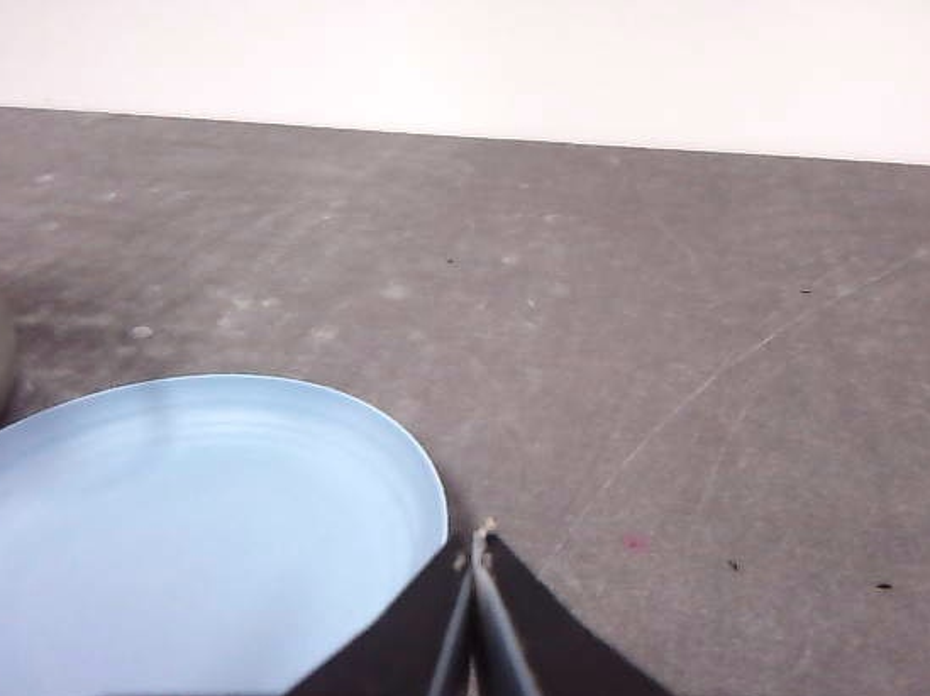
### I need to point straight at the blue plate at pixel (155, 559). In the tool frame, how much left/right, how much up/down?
left: 4.6 inches; down: 3.3 inches

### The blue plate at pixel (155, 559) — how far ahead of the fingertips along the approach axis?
roughly 5.1 inches

